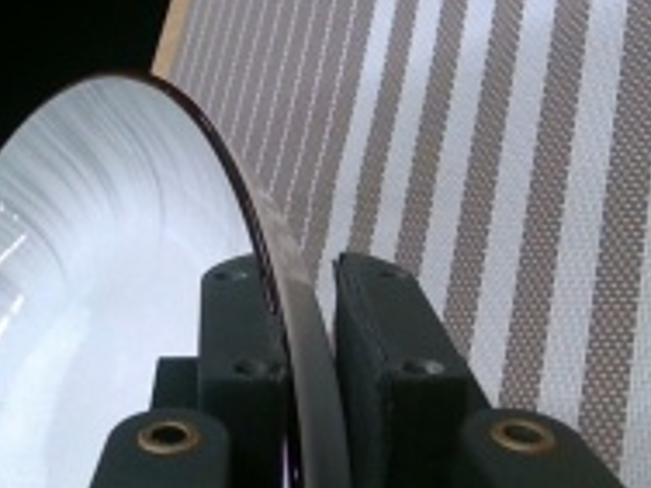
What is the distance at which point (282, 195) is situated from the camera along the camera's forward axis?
0.310 metres

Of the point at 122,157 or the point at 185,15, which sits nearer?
the point at 122,157

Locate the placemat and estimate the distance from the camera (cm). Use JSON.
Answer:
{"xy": [586, 119], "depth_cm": 22.4}

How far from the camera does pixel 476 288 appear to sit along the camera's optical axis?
0.750 feet

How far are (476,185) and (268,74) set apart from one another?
14.1 cm

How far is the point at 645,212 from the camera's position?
0.663ft

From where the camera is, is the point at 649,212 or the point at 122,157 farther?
the point at 649,212

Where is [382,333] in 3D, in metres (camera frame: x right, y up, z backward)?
(0.006, -0.010, -0.082)

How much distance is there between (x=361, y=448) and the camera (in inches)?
3.19

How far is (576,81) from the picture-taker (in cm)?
23.1

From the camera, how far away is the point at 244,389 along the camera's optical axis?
0.236ft

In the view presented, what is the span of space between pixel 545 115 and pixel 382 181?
6.1 centimetres

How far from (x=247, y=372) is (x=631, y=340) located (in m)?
0.144

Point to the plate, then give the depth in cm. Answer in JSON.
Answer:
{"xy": [81, 288], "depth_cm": 18.9}

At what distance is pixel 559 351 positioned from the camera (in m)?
0.204

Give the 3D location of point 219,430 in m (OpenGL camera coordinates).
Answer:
(-0.010, -0.017, -0.066)

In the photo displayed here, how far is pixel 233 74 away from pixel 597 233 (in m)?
0.213

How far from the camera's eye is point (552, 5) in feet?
0.812

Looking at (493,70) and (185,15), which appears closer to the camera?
(493,70)
